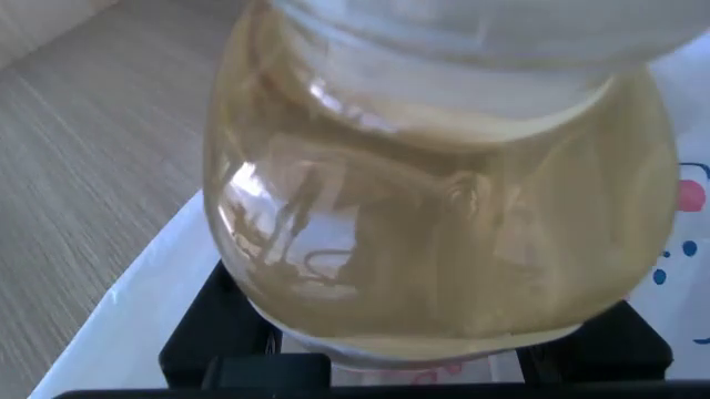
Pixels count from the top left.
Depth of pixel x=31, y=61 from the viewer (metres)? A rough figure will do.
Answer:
Roughly 0.43 m.
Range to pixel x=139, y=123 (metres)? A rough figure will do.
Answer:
Maybe 0.34 m.
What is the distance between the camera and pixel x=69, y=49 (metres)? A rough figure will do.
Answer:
0.44 m from the camera.
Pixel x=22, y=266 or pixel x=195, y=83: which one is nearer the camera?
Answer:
Pretty sure it's pixel x=22, y=266.
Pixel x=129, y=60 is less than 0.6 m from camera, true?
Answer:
yes
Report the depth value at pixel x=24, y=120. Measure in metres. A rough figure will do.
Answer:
Roughly 0.36 m.
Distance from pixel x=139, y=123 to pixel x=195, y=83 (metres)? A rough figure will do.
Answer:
That's roughly 0.07 m.
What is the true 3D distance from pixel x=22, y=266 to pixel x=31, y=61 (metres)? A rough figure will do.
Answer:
0.31 m or so.
